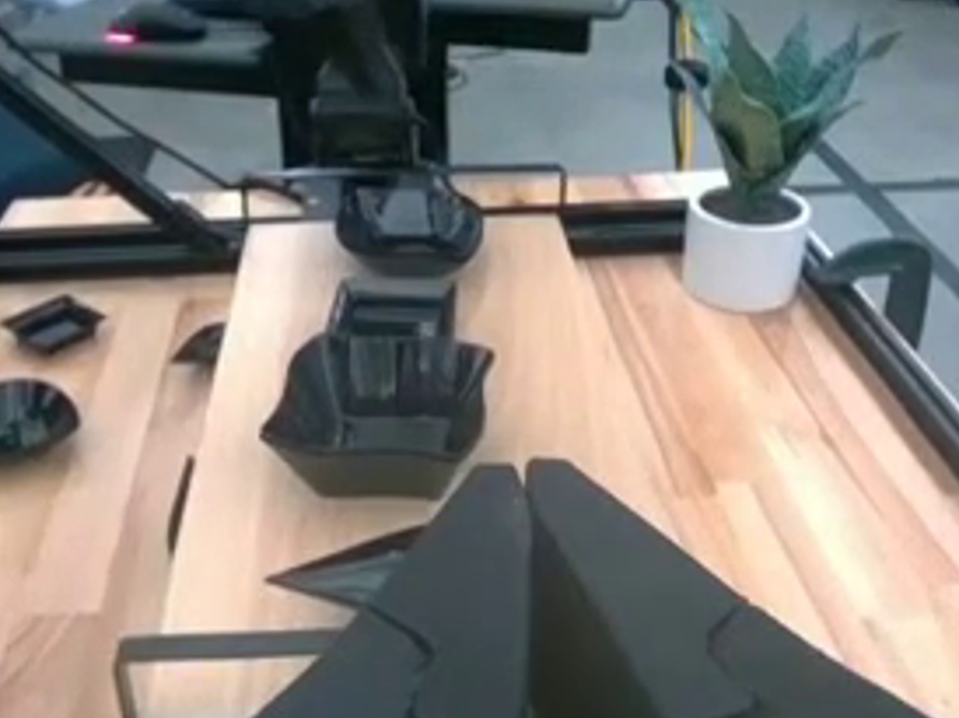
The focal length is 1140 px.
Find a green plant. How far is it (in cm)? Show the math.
Location: (771, 103)
Endpoints: (735, 222), (781, 42)
Size in the image = √((781 - 735)² + (222 - 42)²) = 186 px
Actual size ≈ 14.5 cm
Depth = focal length × actual size / size in the image = 1140 × 14.5 / 186 = 88.9 cm
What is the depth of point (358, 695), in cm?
6.2
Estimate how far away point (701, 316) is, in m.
0.906
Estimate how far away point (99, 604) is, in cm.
63.1
